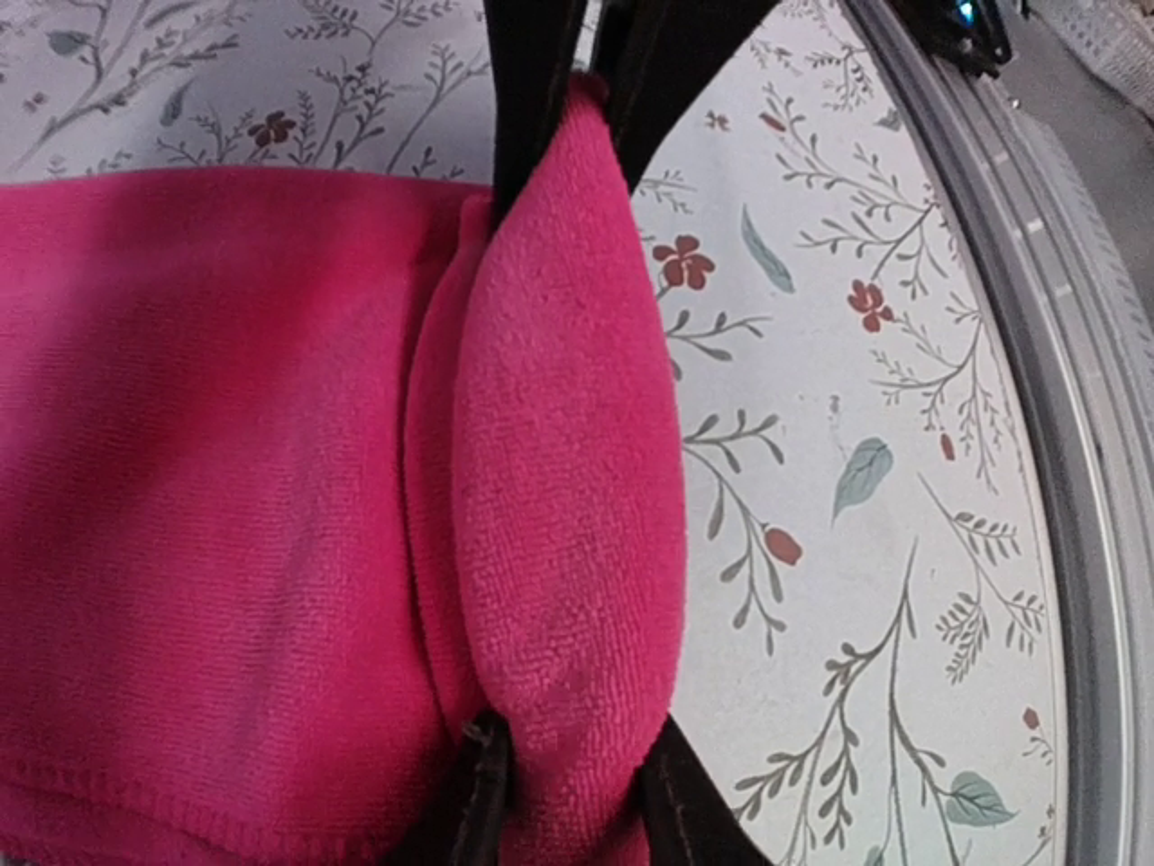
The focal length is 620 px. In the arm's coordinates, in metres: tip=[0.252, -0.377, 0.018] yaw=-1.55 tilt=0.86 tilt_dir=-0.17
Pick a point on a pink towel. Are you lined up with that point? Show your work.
Pink towel: pixel (343, 450)
Going straight down, the gripper lands at: (573, 734)
Gap right in the picture: about -0.043 m
Gap up in the picture: about 0.049 m
Picture right, in the arm's axes = (cos(yaw), sin(yaw)) = (cos(-1.55), sin(-1.55)) = (0.021, -1.000)
Picture up, in the arm's axes = (-sin(yaw), cos(yaw)) = (1.000, 0.021)
Move = gap right * picture right + gap up * picture up = -0.043 * (0.021, -1.000) + 0.049 * (1.000, 0.021) = (0.048, 0.044) m
Goal = tip + move = (0.252, -0.377) + (0.048, 0.044) = (0.300, -0.333) m
Length of the move = sqrt(0.048^2 + 0.044^2) = 0.065 m
Lined up (within 0.02 m)? 0.065 >= 0.02, so no
